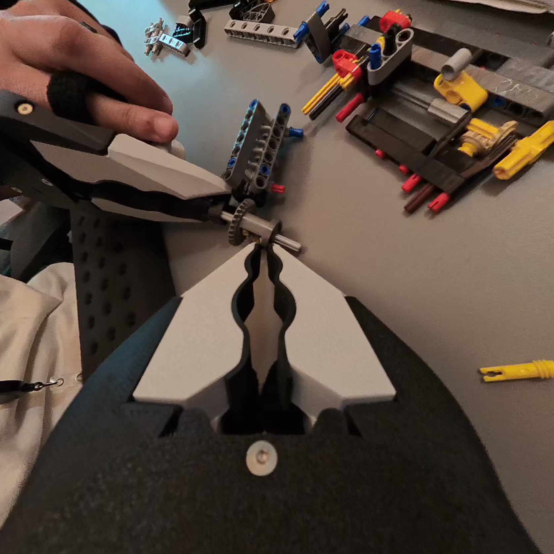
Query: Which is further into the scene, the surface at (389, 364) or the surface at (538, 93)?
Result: the surface at (538, 93)
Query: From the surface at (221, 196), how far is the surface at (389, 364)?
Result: ~0.130m
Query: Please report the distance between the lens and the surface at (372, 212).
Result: ~0.139m
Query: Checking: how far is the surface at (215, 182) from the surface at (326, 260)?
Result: ~0.076m
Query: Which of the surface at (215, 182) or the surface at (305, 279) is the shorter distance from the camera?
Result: the surface at (305, 279)
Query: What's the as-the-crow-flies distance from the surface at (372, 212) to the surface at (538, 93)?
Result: ~0.073m
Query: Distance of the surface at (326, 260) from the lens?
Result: ~0.146m
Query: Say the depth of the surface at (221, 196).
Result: ~0.159m
